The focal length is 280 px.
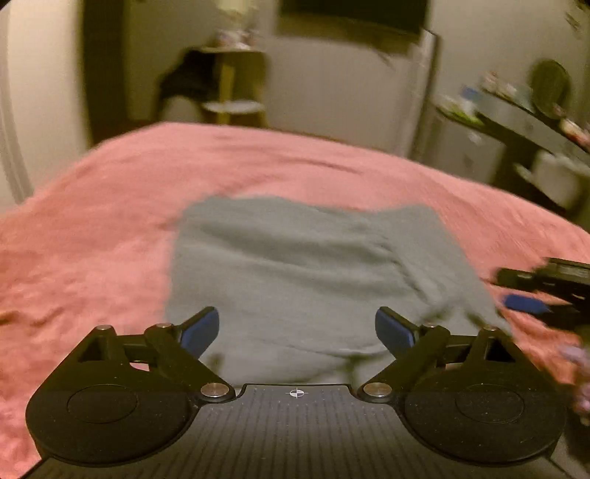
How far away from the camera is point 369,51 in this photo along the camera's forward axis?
4.787ft

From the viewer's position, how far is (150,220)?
368mm

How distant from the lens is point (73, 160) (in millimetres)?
1046

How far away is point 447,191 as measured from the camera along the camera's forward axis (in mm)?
518

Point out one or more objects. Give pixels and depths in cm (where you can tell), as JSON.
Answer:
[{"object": "pink ribbed blanket", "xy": [110, 228], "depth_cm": 34.8}, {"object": "grey pants", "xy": [295, 265]}]

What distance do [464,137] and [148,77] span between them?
2.446m

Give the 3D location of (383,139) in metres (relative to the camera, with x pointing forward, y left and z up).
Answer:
(1.821, -0.640, 0.747)

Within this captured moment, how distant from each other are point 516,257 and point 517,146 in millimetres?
1347

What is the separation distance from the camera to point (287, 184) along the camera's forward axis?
1.535ft

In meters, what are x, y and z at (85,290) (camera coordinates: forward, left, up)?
(0.260, 0.255, -0.057)

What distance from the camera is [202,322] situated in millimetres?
114

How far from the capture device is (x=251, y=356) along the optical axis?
0.762 ft

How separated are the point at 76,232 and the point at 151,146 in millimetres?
309

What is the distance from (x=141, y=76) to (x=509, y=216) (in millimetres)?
2686

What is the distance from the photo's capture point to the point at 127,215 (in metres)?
0.373

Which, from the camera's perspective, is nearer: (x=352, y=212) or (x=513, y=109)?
(x=352, y=212)

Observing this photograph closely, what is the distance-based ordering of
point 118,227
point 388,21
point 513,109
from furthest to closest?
point 388,21, point 513,109, point 118,227
